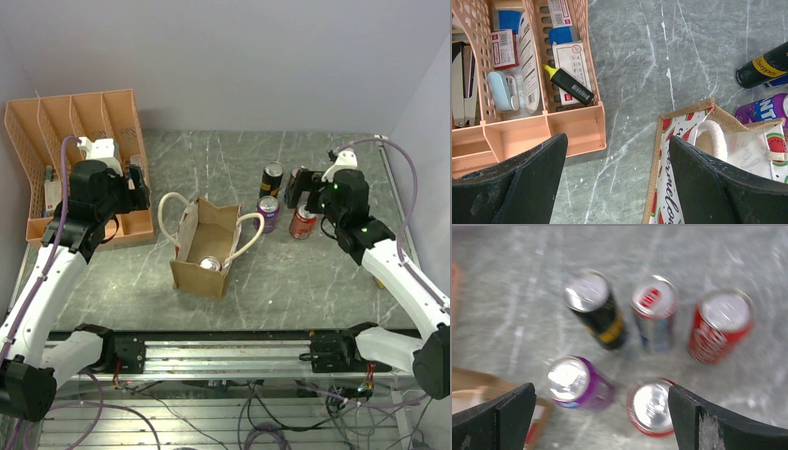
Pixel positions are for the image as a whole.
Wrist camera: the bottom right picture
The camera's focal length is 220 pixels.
### If the hand keeps moving straight where it points, how far until the fingertips are level with the red can at (719, 326)?
[A] 100 millimetres
[B] 164 millimetres
[A]

### How big is the sideways gap from the hand to the red can at (719, 326), and which way?
[A] left: 122 millimetres
[B] right: 122 millimetres
[B]

